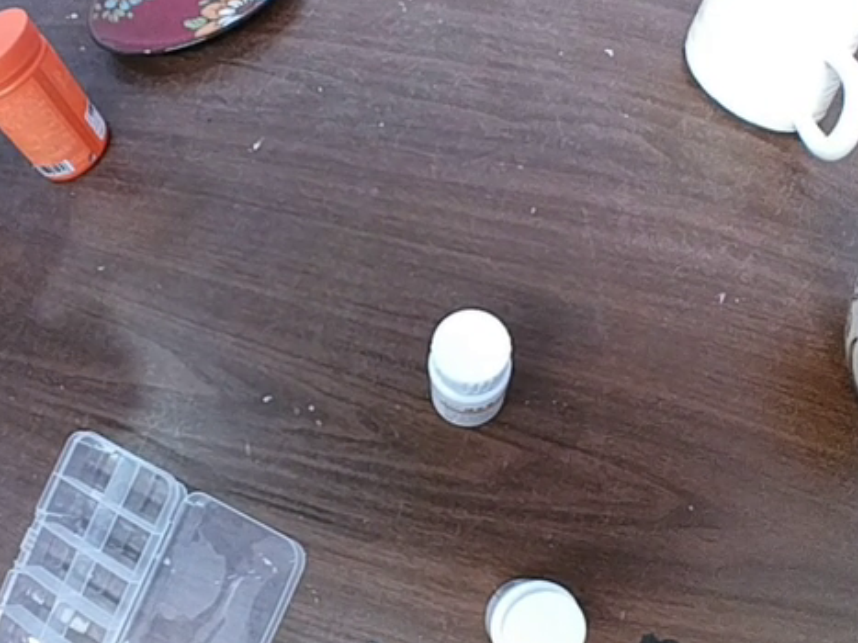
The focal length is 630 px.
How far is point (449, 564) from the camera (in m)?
0.254
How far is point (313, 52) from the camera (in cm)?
36.4
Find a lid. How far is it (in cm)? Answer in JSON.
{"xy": [158, 577], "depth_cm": 26.5}
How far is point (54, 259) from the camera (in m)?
0.337
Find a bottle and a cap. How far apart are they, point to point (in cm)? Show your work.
Bottle: pixel (8, 67), depth ≈ 26.6 cm
Cap: pixel (469, 344), depth ≈ 22.4 cm
Gap in the image plane ≈ 26.8 cm
Depth gap = 26.6 − 22.4 = 4.2 cm
Straight-line distance = √(gap in the image plane² + depth gap²) = √(26.8² + 4.2²) = 27.1 cm
